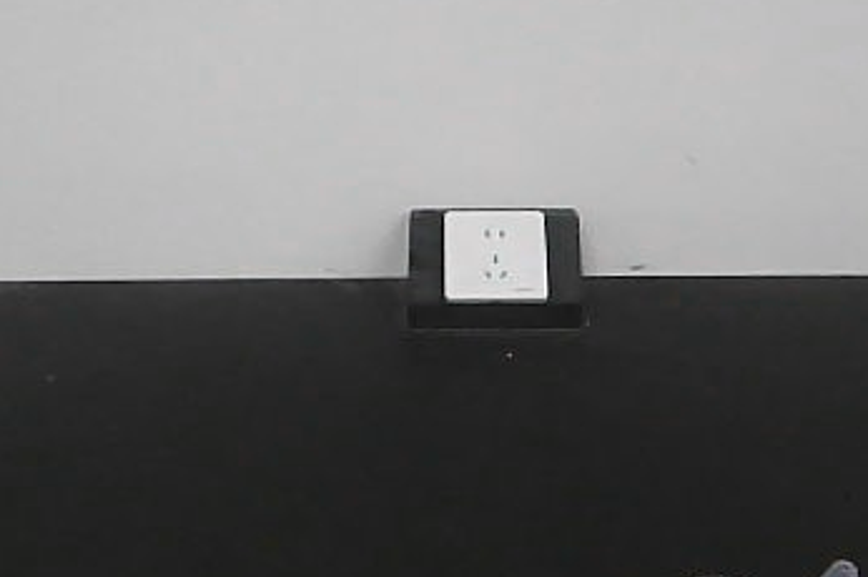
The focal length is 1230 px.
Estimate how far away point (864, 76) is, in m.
1.035
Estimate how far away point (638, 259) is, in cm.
110.1
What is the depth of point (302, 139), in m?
1.048
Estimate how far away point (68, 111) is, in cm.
103.8
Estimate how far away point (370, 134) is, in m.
1.054
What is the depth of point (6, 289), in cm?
110.1
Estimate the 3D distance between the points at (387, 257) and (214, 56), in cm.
23.3
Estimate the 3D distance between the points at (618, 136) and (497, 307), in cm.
18.1
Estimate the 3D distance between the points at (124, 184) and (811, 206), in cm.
59.8
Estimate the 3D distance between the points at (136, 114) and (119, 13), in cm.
8.6
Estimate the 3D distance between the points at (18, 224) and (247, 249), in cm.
20.0
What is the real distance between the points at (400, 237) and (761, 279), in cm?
32.4
